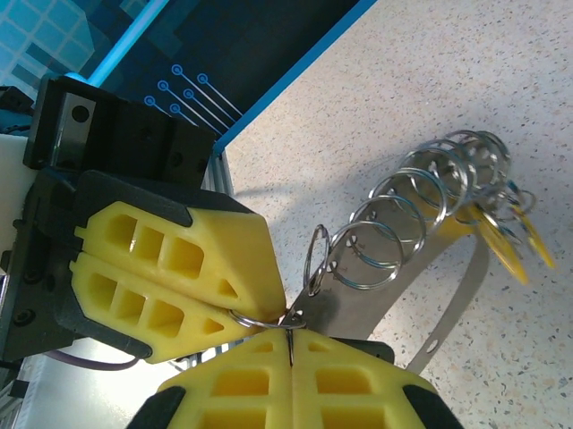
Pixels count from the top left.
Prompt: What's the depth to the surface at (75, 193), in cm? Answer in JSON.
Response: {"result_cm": 10.8}

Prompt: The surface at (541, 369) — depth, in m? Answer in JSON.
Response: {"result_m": 0.183}

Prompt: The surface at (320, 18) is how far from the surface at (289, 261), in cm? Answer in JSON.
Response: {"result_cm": 44.6}

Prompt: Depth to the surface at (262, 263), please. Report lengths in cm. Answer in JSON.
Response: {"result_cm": 11.0}

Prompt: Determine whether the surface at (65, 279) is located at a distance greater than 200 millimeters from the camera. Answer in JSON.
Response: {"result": false}

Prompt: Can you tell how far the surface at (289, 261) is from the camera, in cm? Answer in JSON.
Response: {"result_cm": 35.3}

